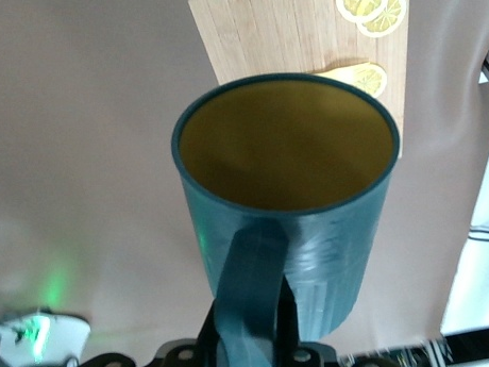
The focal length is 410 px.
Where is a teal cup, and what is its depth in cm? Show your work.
Pixel: (284, 157)
Edge pixels: (268, 74), (332, 330)
Size in pixels = √((332 - 268)² + (330 - 74)²) = 264 px
True size ≈ 11.1 cm
Distance = focal length · true size / size in pixels = 410 · 11.1 / 264 = 17.2 cm
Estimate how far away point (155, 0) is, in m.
0.44
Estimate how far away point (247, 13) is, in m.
0.45
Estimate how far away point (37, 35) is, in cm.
45.7
